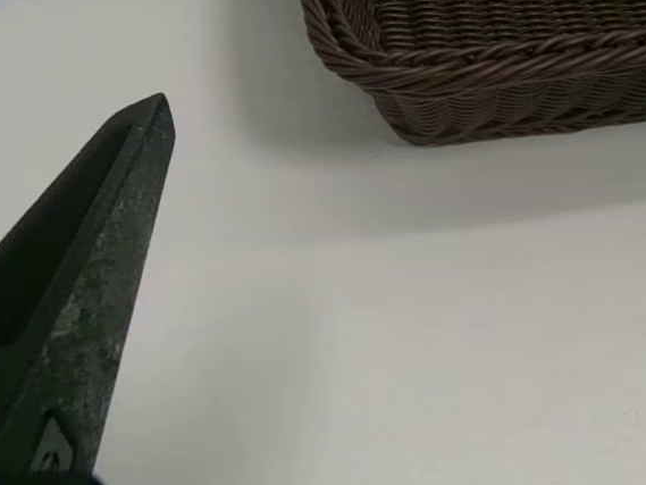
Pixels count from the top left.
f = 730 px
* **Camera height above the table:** 31.2 cm
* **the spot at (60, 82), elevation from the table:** 0.0 cm
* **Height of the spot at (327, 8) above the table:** 9.6 cm
